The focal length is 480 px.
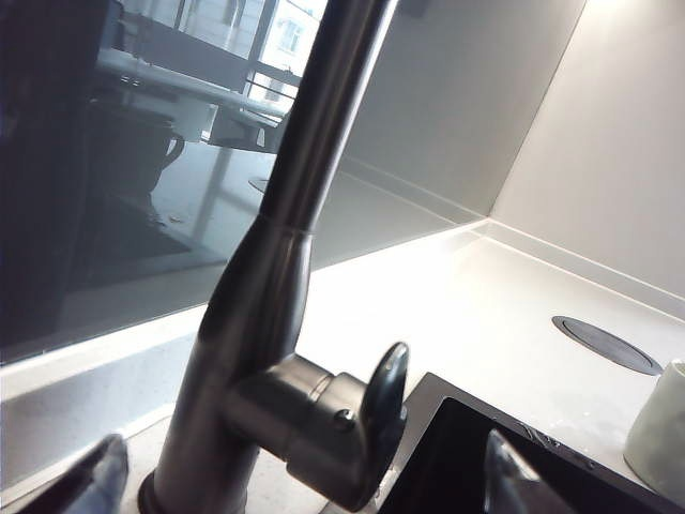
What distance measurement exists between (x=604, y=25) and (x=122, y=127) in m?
1.211

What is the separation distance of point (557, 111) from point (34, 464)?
1.229m

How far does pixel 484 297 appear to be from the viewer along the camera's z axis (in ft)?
2.537

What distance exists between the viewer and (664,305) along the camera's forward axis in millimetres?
1106

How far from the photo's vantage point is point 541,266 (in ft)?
3.872

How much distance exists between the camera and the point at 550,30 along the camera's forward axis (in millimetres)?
952

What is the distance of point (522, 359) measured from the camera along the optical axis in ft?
1.850

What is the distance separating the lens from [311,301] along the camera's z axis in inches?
17.93

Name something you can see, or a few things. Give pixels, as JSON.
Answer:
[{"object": "slanted lever handle", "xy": [377, 399]}]

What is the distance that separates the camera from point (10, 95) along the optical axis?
167 mm

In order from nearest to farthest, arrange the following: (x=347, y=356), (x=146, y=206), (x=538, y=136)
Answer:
(x=146, y=206) < (x=347, y=356) < (x=538, y=136)

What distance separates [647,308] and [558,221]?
278 mm

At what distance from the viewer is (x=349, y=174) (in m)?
0.463

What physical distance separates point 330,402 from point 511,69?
786 mm

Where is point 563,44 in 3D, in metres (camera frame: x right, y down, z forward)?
(0.484, -0.489, 1.116)

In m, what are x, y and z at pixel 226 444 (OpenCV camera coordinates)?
(-0.052, 0.077, 0.201)

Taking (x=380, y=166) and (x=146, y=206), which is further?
(x=380, y=166)

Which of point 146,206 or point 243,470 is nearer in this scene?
point 243,470
